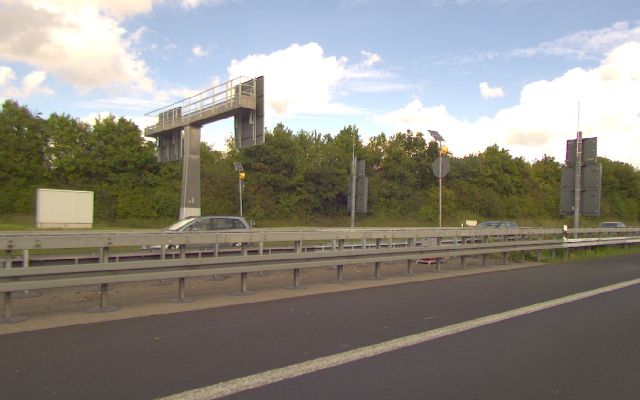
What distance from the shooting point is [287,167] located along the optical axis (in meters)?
53.8

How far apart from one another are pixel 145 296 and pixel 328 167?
150 feet

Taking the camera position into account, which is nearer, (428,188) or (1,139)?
(1,139)

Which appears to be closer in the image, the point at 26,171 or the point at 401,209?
the point at 26,171

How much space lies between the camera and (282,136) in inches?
2107

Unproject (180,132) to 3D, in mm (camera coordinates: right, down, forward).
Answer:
(-9680, -4472, 33045)

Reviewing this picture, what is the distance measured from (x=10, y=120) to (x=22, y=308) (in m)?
43.9

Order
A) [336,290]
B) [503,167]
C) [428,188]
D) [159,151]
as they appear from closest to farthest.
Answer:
[336,290], [159,151], [428,188], [503,167]

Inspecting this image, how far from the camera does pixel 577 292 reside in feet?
31.8

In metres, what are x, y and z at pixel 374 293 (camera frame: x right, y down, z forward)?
(1.08, 1.79, 9.40)

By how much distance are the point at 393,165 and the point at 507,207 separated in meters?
20.8

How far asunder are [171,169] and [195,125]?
976 inches

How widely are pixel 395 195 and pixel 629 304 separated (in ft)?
171

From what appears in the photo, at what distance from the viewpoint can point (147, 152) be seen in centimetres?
4836

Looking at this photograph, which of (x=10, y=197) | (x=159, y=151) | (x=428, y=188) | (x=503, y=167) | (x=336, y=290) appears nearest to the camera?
(x=336, y=290)

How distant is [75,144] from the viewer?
1810 inches

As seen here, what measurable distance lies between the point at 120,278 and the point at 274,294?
291 centimetres

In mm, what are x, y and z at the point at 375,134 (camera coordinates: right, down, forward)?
(7956, -9048, 68272)

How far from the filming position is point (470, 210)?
224ft

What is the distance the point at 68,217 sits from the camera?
24.3 metres

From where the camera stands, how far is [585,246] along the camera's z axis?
71.5ft

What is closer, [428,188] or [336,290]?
[336,290]

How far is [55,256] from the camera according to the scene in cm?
925
